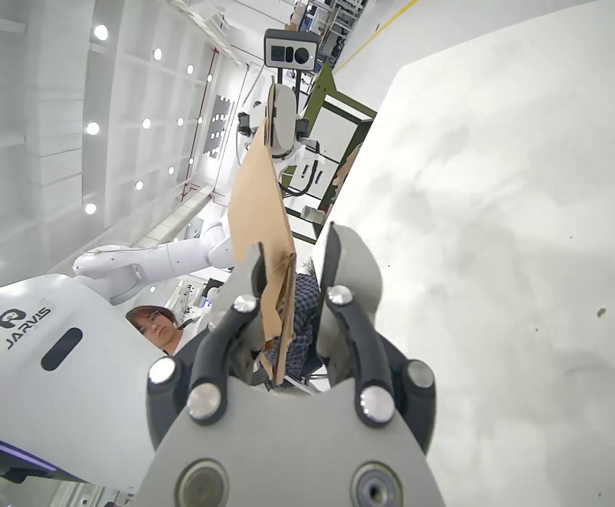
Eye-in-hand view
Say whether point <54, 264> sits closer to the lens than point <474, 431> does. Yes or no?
no
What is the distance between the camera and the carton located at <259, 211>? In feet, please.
around 0.6 ft
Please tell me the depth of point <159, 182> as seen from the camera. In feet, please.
around 19.9 ft
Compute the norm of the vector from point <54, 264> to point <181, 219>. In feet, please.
around 9.6 ft
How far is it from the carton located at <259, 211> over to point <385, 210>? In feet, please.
around 1.1 ft
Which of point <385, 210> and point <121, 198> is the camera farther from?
point <121, 198>
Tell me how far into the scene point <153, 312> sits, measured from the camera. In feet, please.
around 3.1 ft
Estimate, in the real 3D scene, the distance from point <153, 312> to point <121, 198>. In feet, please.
around 17.6 ft
